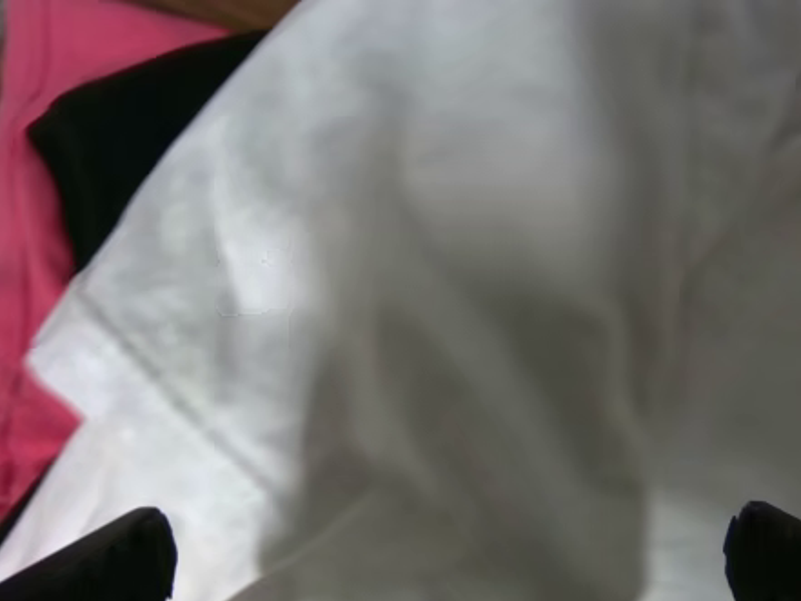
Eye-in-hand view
Relative to the hand, does the black garment near [106, 133] fall on the left or right? Reply in plain English.
Easy: left.
How far ahead, along the approach direction, is the black garment near [106, 133] from the gripper fingers? Reply in plain English.
12.7 centimetres along the approach axis.
